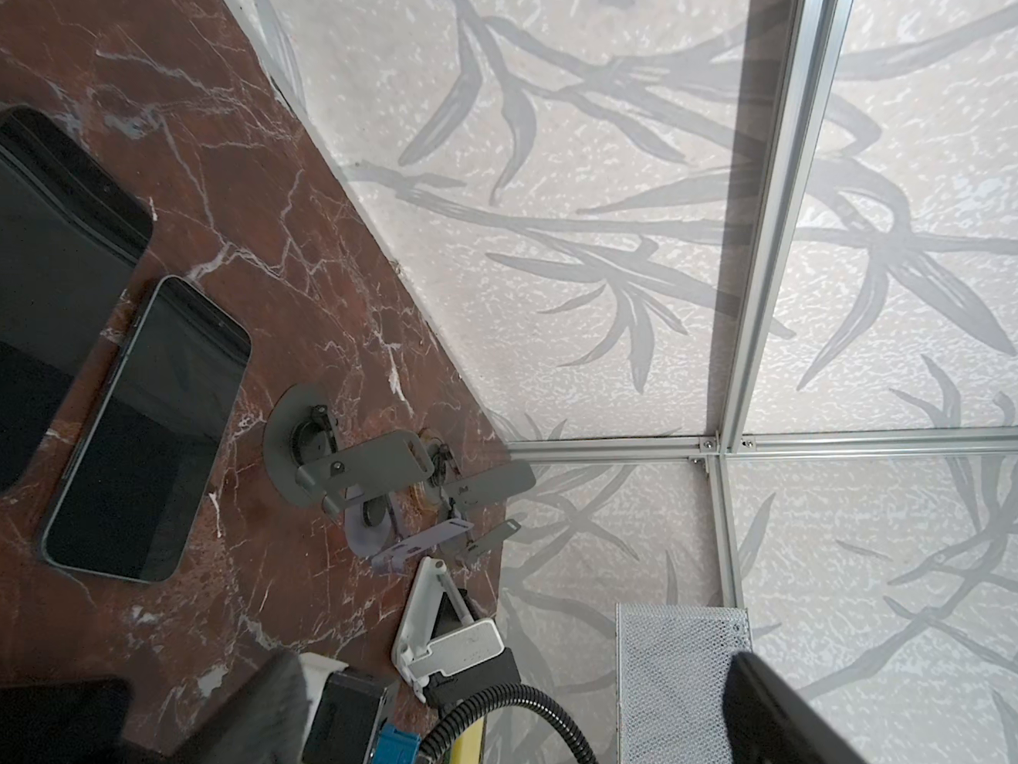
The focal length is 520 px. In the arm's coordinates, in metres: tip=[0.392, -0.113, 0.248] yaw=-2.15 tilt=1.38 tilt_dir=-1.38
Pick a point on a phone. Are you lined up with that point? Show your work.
Phone: pixel (119, 519)
Spot straight below the gripper: left of the image
Offset right in the image ≈ 0.107 m
Offset up in the image ≈ 0.037 m
Image right, in the arm's axes = (cos(yaw), sin(yaw)) = (cos(-2.15), sin(-2.15)) = (-0.547, -0.837)
Image up, in the arm's axes = (-sin(yaw), cos(yaw)) = (0.837, -0.547)
Move = offset right × image right + offset up × image up = 0.107 × (-0.547, -0.837) + 0.037 × (0.837, -0.547) = (-0.028, -0.110) m
New position = tip + move = (0.392, -0.113) + (-0.028, -0.110) = (0.364, -0.223) m
Length of the move = √((-0.028)² + (-0.110)²) = 0.114 m
Lined up (within 0.02 m)? 0.114 ≥ 0.02, so no
